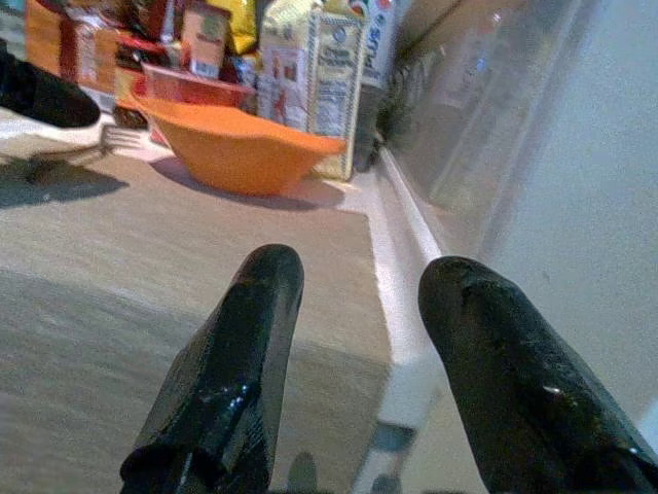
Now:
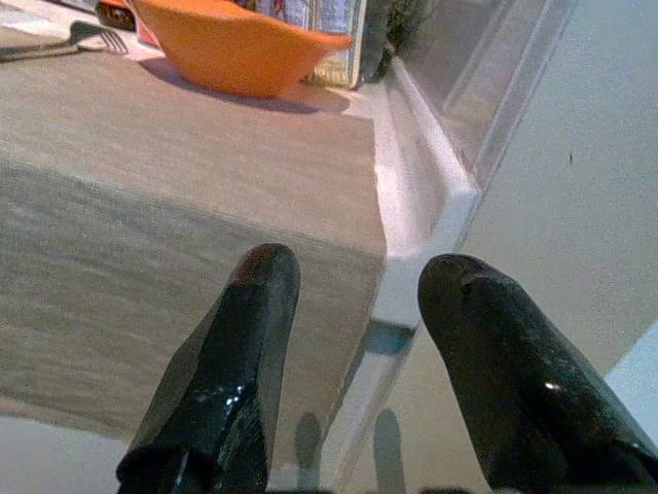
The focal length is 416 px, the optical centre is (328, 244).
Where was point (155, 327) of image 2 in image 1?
hidden
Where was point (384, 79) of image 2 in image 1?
[373, 168]
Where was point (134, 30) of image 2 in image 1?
[146, 129]
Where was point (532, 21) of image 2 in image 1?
[507, 165]
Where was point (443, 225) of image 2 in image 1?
hidden
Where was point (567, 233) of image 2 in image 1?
hidden
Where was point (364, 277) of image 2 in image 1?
[371, 381]
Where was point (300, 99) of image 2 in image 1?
[299, 195]
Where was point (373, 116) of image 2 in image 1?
[367, 210]
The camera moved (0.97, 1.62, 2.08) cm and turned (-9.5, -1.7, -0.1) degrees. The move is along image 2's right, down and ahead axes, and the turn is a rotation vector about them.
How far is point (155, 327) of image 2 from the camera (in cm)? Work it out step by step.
Same point in image 1: hidden, so can't triangulate
Depth by eye ≈ 19.8 cm
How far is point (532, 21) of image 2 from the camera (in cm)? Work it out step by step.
Same point in image 1: (507, 165)
Lens distortion: small
Without the rotation = (507, 165) rotated by (9.5, 1.7, 0.1) degrees = (531, 89)
Disparity in y = 89 - 21 = 68 px
Pixels from centre = 89 - 244 = -155 px
Depth = (focal length · move down - pixels from centre · move ahead) / disparity = (416 · 1.62 - (-155) · 2.08) / 68 = (673.92 - (-322.4)) / 68 = 996.32 / 68 = 14.7 cm
